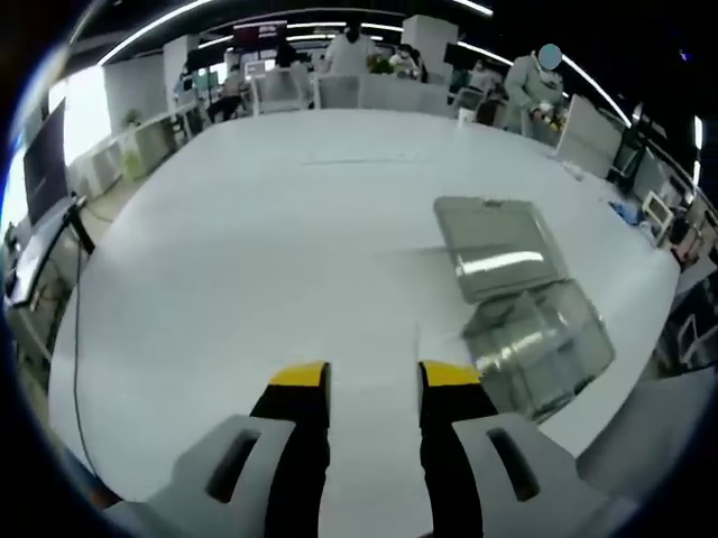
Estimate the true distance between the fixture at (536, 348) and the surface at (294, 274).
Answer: approximately 25.3 centimetres
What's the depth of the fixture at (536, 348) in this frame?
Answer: approximately 16.4 centimetres
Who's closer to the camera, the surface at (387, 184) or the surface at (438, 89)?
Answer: the surface at (387, 184)
